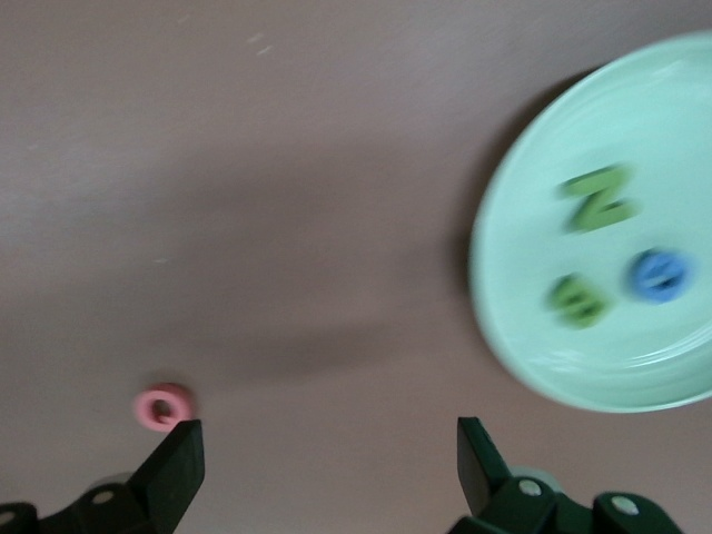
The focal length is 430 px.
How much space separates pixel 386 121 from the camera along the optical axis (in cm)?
22.5

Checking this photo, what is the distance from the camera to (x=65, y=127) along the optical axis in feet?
0.737

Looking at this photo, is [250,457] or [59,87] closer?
[59,87]

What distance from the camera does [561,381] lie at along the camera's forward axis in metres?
0.254

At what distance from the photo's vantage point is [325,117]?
0.224 meters

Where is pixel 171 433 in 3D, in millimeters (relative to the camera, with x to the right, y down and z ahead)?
(-59, 52, 135)

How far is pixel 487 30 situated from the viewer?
0.695 feet

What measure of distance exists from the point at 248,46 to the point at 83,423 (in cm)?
26.0

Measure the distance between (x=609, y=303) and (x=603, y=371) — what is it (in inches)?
1.65

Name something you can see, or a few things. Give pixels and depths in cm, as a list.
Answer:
- pale mint plate [668, 134]: 22.4 cm
- blue letter [662, 275]: 24.5 cm

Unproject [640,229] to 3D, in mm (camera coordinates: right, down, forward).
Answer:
(159, -22, 240)

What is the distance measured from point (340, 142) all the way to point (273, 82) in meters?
0.045

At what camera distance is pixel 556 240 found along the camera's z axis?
0.241m

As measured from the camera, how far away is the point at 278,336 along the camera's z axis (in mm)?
264

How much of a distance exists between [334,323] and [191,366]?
0.096 metres

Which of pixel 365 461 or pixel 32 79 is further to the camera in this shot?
pixel 365 461

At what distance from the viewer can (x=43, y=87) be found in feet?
0.717

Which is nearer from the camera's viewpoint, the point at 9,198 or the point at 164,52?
the point at 164,52
